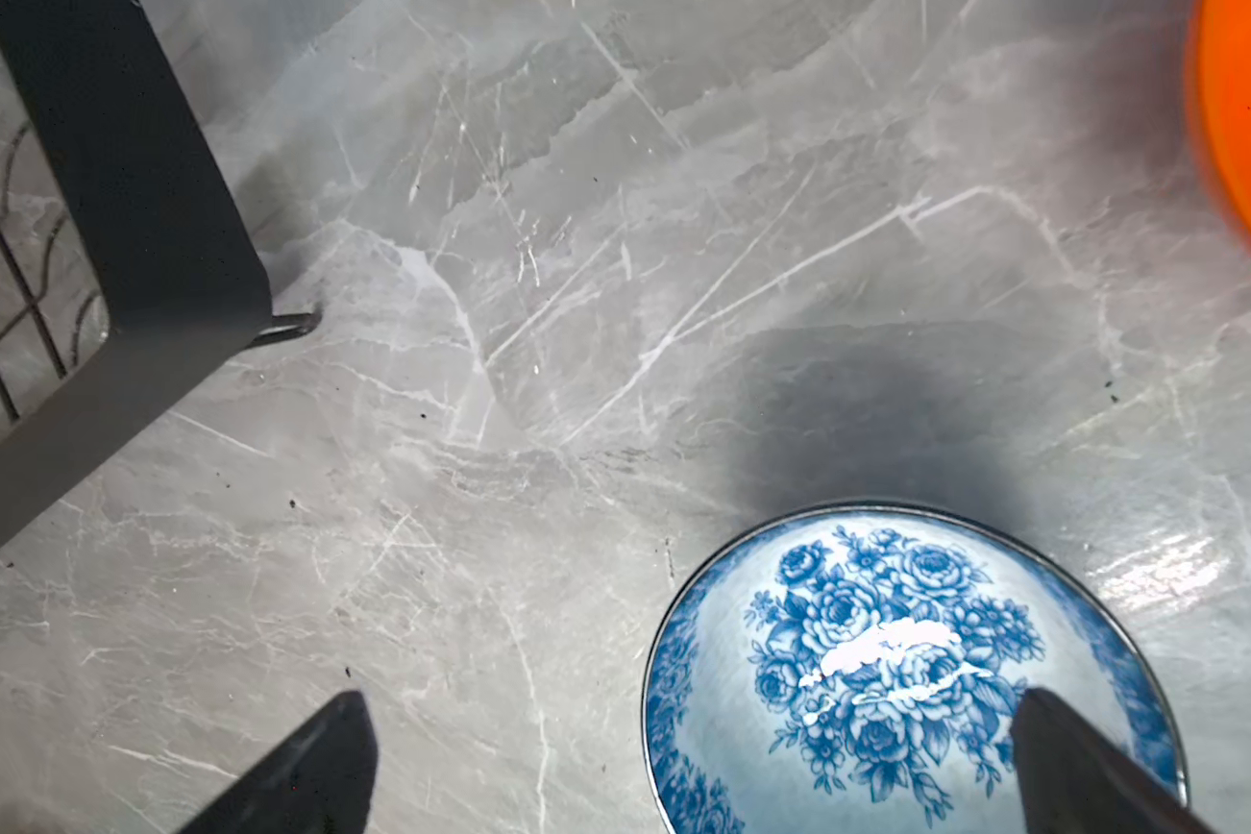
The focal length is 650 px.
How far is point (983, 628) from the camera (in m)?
0.180
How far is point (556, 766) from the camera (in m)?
0.244
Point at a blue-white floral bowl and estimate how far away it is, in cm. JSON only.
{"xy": [858, 639], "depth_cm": 19.7}
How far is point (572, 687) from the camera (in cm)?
23.8
